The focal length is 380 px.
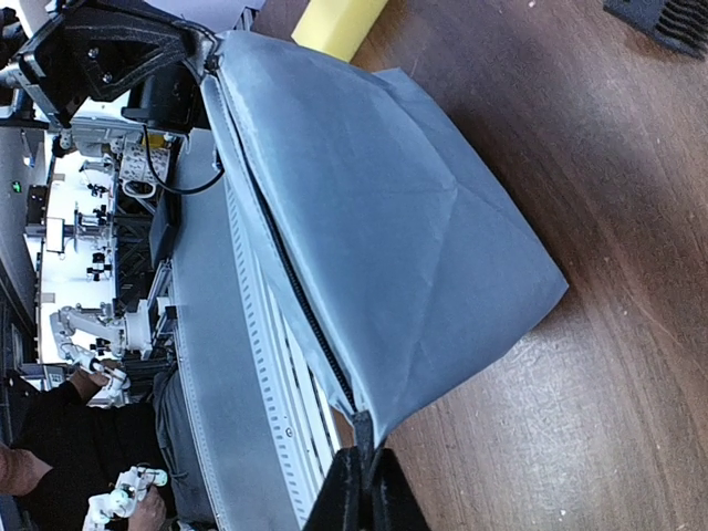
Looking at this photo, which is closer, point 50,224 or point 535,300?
point 535,300

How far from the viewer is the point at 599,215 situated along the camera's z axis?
14.8 cm

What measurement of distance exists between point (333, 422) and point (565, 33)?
0.328 meters

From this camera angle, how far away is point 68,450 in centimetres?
67.6

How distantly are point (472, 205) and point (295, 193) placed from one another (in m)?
0.062

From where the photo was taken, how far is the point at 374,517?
64 millimetres

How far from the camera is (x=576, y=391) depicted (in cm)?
15.4

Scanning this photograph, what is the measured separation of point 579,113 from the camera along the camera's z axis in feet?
0.500

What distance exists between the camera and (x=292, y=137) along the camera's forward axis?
0.378 ft

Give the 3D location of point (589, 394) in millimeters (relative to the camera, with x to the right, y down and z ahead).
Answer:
(110, 63, 149)

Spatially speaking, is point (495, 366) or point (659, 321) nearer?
point (659, 321)

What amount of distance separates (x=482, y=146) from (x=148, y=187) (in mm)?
850

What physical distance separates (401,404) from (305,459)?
0.302 m

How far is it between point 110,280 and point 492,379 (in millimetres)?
3745

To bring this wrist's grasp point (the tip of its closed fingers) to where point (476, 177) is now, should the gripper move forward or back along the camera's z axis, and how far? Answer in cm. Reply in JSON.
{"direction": "forward", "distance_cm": 4.8}

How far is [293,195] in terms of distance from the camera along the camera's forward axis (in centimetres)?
10.5

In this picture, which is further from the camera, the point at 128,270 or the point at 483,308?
the point at 128,270

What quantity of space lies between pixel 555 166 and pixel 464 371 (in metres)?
0.121

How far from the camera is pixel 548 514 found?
0.155m

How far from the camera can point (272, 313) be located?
1.266 ft

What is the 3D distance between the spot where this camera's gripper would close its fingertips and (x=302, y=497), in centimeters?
32.5

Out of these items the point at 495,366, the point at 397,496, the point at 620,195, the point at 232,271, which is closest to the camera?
the point at 397,496

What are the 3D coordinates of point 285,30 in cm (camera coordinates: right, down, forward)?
(-8.9, -28.0, 38.7)

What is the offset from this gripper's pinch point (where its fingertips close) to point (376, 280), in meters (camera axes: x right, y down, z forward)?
(0.003, -0.050, 0.007)

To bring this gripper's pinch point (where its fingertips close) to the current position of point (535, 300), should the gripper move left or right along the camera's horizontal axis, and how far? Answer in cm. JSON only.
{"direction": "right", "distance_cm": 6.5}

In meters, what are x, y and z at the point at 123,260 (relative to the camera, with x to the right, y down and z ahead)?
(-2.269, -0.024, 3.123)

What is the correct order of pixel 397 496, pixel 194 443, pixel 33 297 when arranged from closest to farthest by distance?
pixel 397 496, pixel 194 443, pixel 33 297
